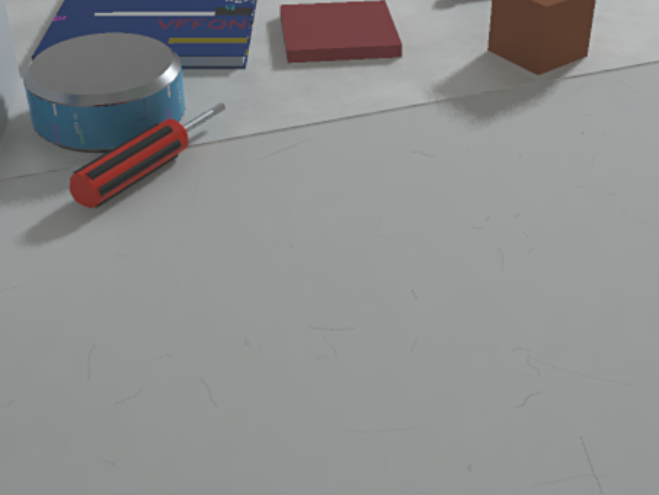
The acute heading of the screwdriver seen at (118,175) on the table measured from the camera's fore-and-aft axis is 35°.
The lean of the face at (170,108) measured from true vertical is 0°.
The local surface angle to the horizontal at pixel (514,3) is 89°.
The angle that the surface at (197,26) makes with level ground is 0°.
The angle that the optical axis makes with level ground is 36°.
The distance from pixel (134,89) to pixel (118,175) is 0.06 meters.
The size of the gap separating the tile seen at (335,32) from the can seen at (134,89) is 0.08 meters.
